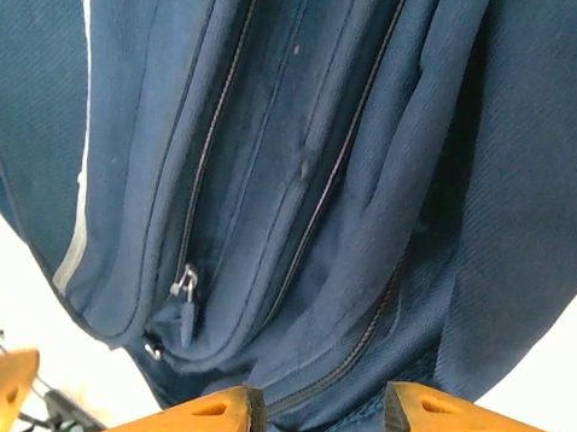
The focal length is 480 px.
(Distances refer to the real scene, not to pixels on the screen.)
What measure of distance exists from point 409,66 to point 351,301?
5.9 cm

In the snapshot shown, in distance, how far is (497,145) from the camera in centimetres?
9.5

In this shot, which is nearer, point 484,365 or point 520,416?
point 484,365

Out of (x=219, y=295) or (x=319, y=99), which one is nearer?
(x=319, y=99)

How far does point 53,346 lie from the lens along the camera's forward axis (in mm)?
517

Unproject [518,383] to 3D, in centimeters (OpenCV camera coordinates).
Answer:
(7.7, 5.6, 15.1)

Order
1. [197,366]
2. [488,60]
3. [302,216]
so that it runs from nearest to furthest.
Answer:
[488,60]
[302,216]
[197,366]

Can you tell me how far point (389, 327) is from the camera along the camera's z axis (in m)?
0.128

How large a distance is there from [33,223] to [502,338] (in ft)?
0.654

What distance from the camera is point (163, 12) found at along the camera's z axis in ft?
0.426

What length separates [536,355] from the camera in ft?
0.475

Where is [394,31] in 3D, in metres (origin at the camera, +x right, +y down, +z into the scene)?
(0.023, -0.040, 0.103)

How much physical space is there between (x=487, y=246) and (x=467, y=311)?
16 millimetres

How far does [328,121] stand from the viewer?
114 mm

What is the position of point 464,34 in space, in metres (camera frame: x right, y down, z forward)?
(0.034, -0.035, 0.091)

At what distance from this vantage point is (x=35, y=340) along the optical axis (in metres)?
0.567

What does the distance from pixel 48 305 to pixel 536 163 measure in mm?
507

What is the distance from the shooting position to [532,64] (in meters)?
0.090

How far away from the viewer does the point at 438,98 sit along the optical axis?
0.318ft

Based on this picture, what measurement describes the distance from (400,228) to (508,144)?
0.031m

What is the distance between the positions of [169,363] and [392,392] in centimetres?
14.3

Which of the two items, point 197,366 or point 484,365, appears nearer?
point 484,365

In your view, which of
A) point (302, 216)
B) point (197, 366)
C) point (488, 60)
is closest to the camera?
point (488, 60)
